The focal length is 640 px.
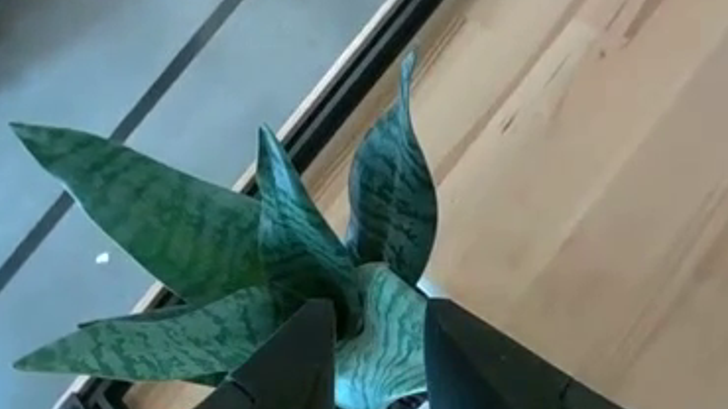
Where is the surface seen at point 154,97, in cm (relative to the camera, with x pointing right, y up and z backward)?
(-63.5, 32.3, -189.8)

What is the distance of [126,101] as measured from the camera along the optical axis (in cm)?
194.4

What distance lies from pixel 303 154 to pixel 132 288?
4.261ft

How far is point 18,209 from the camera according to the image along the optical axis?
6.311 feet

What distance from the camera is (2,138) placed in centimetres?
211.7

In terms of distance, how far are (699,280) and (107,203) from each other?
0.298 meters

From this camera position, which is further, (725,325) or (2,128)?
(2,128)

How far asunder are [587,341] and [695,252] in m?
0.075

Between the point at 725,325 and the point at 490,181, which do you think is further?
the point at 490,181

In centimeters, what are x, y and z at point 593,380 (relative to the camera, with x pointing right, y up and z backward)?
(12.1, -9.4, -34.3)

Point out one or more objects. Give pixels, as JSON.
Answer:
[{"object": "potted plant", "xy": [313, 286]}]

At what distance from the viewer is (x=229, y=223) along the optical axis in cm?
25.7

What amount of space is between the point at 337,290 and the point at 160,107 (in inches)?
69.88

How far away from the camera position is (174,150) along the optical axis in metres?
1.772

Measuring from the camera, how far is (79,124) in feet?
6.507

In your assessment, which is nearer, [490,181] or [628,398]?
[628,398]

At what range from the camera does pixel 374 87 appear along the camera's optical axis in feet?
1.581

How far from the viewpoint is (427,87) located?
46.5 cm
